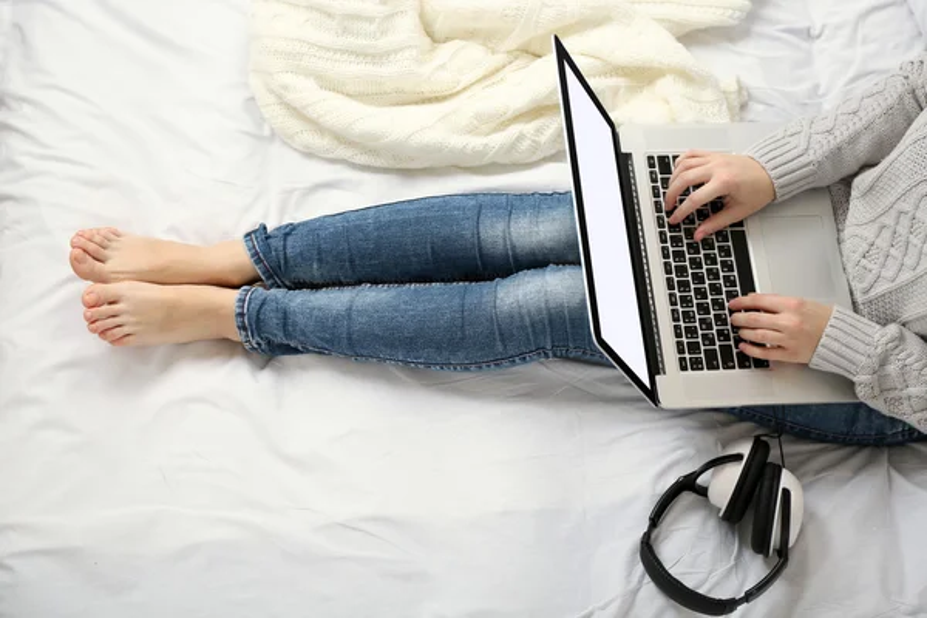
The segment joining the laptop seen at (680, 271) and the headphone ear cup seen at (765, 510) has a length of 0.3 m.
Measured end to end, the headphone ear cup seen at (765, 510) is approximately 0.1 m.
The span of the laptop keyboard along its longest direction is 0.3 m.
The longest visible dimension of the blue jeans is 0.9 m.
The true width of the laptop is 0.3 m.
